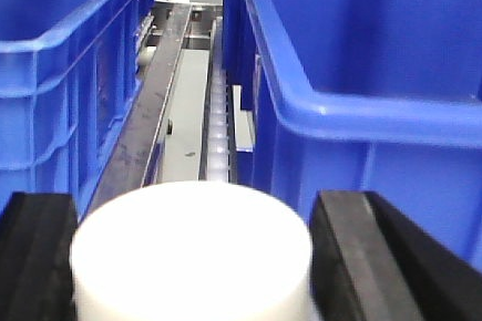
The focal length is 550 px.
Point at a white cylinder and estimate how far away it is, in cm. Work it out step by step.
Position in the image: (191, 270)
Edges: (73, 273), (308, 273)
Span in pixels = 308 - 73 = 235 px
True span ≈ 3.9 cm
Depth = focal length × true span / span in pixels = 550 × 3.9 / 235 = 9.1 cm
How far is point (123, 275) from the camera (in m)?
0.09
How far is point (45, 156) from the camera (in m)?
0.35
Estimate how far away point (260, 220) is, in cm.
10.2
